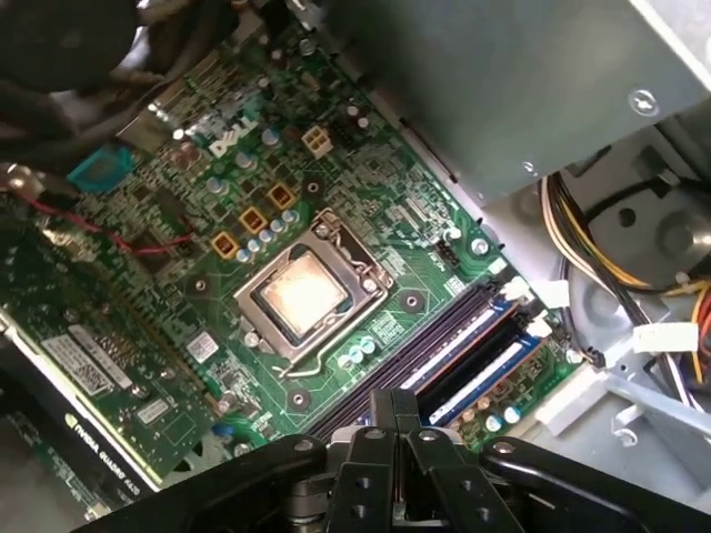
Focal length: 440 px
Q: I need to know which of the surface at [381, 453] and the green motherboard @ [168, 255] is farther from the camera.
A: the green motherboard @ [168, 255]
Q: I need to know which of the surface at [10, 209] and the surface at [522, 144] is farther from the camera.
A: the surface at [10, 209]
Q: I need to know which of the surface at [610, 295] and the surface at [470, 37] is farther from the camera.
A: the surface at [610, 295]
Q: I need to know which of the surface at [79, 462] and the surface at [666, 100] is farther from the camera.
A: the surface at [79, 462]
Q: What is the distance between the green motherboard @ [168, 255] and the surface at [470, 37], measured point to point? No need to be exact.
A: 7 inches
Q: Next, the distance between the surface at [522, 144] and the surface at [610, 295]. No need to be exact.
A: 5 inches
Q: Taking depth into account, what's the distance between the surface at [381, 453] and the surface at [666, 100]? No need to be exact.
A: 4 inches
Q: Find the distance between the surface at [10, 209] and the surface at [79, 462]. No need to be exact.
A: 5 inches
